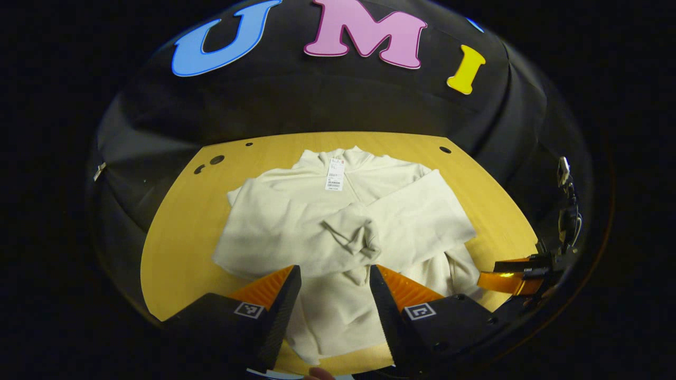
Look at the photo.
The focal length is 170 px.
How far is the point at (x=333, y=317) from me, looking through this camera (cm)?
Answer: Around 16.9 cm.
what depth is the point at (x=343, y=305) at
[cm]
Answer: Around 18.5 cm.
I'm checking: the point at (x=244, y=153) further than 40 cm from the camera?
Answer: Yep.
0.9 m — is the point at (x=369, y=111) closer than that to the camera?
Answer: Yep.
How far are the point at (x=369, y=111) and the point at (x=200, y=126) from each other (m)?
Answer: roughly 0.626 m
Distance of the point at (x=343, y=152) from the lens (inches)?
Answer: Depth: 19.5 in.
